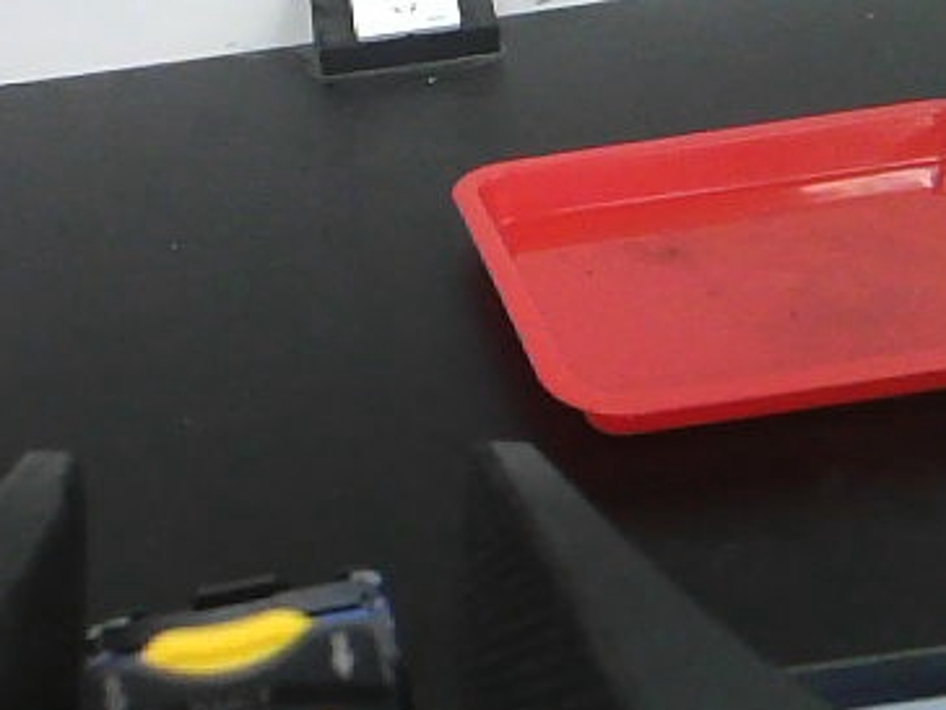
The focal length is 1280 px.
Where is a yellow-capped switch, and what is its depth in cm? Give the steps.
Pixel: (227, 646)
Endpoints: (146, 662), (308, 629)
Size in the image = √((308 - 146)² + (662 - 629)²) = 165 px
Physical size ≈ 1.3 cm
Distance from the camera = focal length · physical size / size in the image = 1280 · 1.3 / 165 = 10.1 cm
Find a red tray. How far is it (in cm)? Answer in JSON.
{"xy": [858, 256], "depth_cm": 69.1}
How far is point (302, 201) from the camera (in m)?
0.842
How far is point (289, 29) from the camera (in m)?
1.117
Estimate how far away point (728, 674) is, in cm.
8.2
